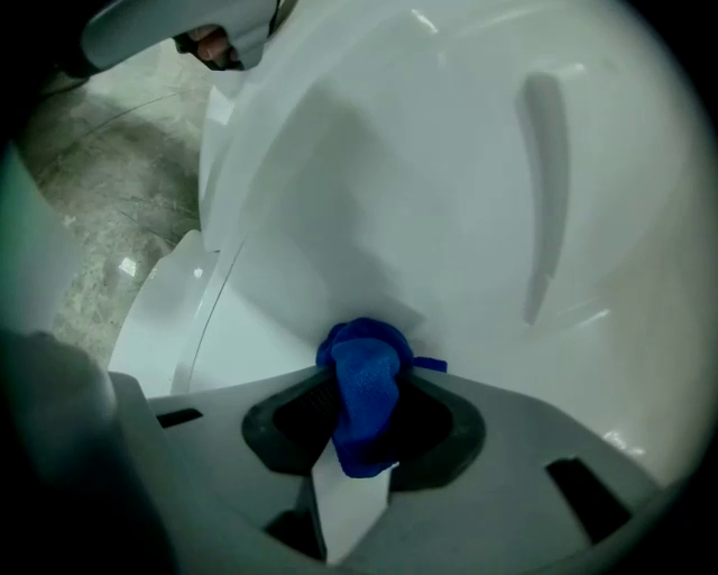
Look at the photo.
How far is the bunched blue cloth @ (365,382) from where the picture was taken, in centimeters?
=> 7.8 centimeters, roughly.
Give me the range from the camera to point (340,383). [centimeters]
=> It's roughly 8.2 centimeters from the lens.
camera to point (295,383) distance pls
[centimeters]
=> It's about 7.5 centimeters away.
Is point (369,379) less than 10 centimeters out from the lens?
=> yep
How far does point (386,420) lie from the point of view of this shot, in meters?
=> The camera is 0.071 meters from point (386,420).
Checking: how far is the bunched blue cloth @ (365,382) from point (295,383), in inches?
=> The distance is about 1.4 inches.
